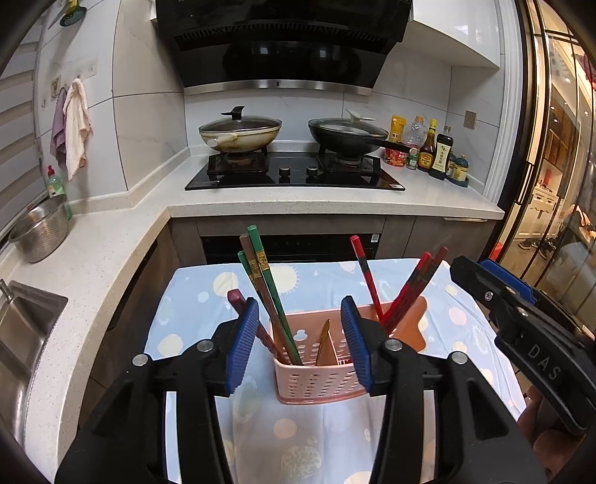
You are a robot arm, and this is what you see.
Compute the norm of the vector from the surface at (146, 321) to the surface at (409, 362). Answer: Around 23.3 in.
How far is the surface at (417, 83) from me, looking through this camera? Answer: Around 35.4 in.
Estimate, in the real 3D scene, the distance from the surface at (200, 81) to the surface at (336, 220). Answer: Around 34.1 in.
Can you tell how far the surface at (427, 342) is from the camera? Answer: Around 13.3 in.
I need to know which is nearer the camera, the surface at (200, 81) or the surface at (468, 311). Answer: The surface at (468, 311).
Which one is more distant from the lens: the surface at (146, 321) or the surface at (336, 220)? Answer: The surface at (336, 220).
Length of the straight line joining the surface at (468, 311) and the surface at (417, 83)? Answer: Around 46.0 in.
